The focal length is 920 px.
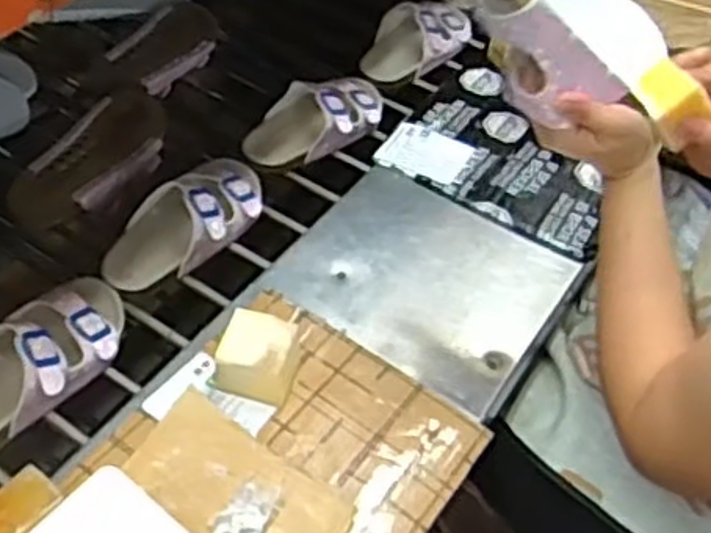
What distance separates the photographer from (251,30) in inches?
70.64

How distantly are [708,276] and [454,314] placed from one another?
0.232 m

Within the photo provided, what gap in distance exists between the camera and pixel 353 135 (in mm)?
1070

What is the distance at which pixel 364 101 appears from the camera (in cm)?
112.0

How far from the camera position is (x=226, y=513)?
0.667 meters

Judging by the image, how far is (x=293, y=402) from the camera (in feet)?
2.526

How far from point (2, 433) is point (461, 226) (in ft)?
1.590

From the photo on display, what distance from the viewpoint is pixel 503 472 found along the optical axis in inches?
36.30

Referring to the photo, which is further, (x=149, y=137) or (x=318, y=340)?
(x=149, y=137)

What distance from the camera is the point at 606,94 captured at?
0.728m

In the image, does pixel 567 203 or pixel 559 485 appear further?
pixel 567 203

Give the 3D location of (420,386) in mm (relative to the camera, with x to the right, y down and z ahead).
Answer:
(54, 100, 798)

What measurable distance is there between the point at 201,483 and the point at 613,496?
0.375m

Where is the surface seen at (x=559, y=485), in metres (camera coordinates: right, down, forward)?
(0.182, 0.195, 0.871)

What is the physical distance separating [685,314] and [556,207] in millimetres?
262

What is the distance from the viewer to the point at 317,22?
5.728 feet

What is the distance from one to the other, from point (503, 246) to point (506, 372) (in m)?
0.164

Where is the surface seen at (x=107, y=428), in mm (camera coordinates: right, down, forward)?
(-199, 130, 738)

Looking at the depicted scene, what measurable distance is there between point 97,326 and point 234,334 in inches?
6.08

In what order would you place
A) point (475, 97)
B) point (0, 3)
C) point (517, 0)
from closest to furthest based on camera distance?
point (0, 3)
point (517, 0)
point (475, 97)

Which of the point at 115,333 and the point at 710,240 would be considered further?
the point at 115,333

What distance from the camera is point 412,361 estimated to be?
2.772 ft

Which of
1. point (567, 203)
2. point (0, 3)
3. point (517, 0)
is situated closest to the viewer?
point (0, 3)
